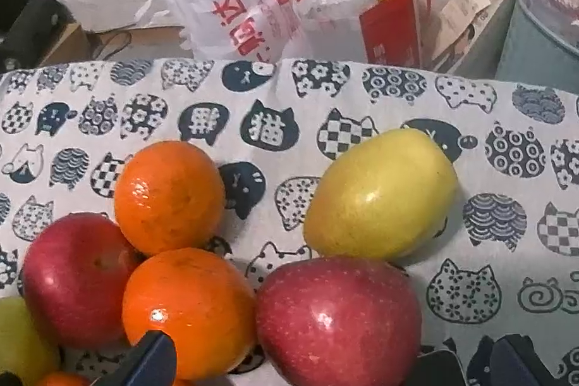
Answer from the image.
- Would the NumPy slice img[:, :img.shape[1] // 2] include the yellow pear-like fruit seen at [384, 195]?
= no
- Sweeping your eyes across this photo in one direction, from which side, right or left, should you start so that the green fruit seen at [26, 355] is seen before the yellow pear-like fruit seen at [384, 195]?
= left
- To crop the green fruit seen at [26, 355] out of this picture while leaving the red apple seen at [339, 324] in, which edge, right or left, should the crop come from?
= left
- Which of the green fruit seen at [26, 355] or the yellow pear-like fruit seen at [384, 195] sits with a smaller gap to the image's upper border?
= the yellow pear-like fruit
